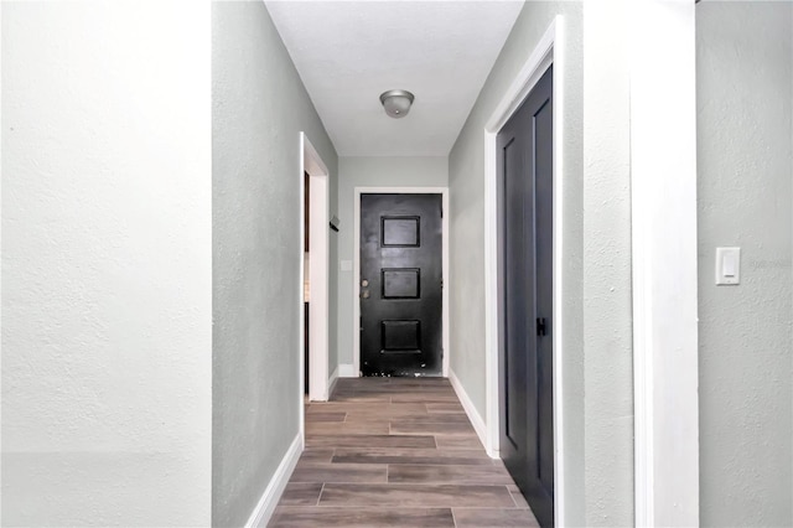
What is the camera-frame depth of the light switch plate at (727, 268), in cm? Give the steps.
Edges: (727, 246), (727, 285)
Actual span across the line of sight ≈ 11.4 cm
Span in pixels = 285 − 246 = 39 px
Focal length ≈ 410 px
Depth = focal length × actual span / span in pixels = 410 × 11.4 / 39 = 119.8 cm
